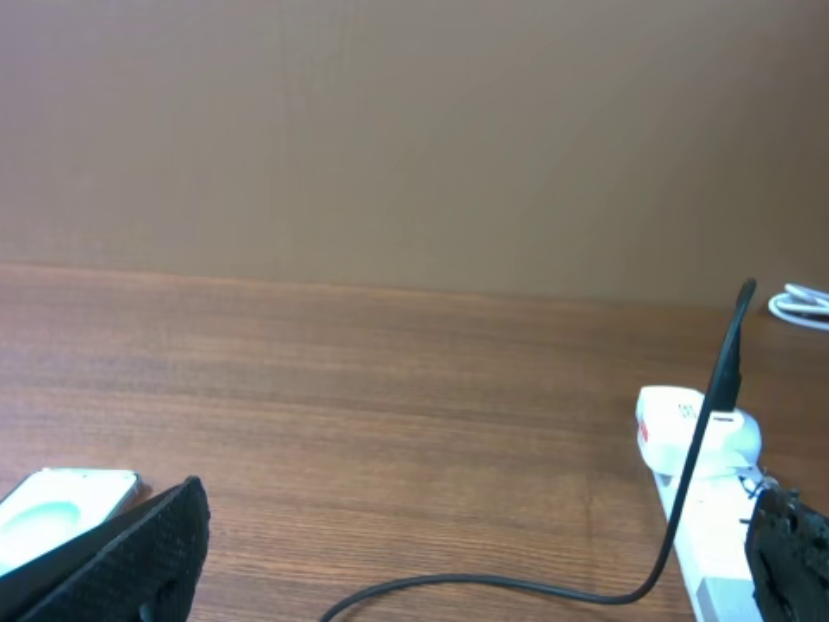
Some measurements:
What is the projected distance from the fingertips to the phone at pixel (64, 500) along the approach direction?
17.4 cm.
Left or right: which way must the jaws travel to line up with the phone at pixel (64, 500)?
I'd say left.
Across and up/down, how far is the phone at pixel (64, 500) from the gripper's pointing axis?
Move 24.2 cm to the left and 16.3 cm down.
